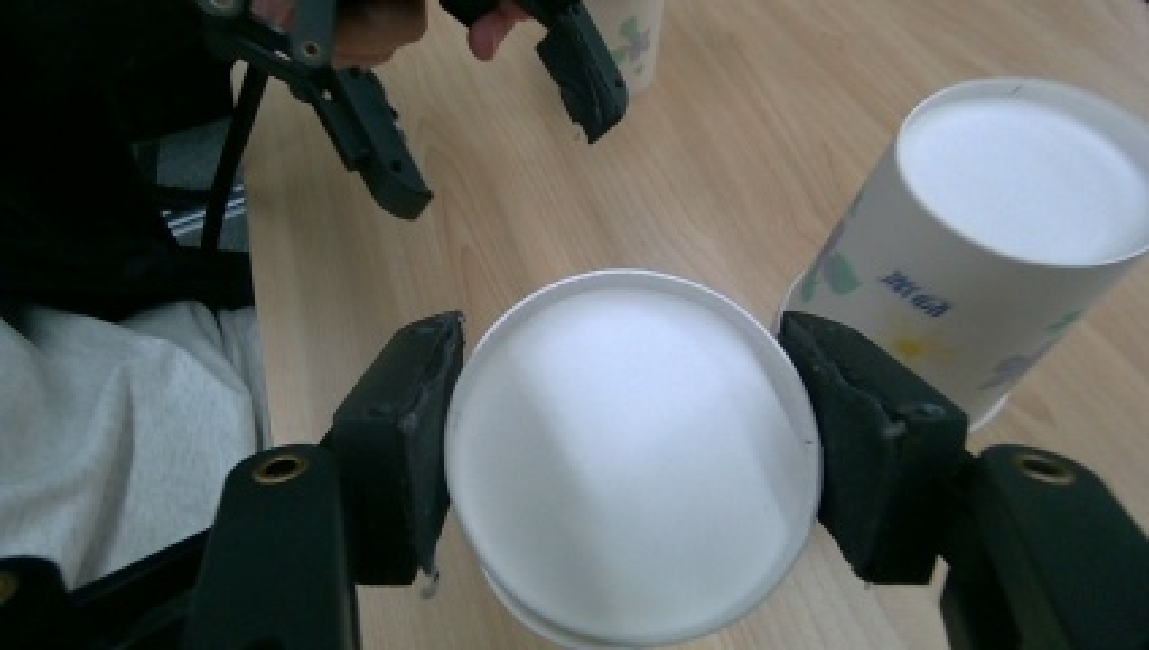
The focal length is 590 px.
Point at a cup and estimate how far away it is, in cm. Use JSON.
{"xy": [990, 231], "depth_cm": 12.2}
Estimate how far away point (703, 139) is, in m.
0.368
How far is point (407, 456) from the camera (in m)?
0.069
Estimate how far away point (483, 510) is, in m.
0.080
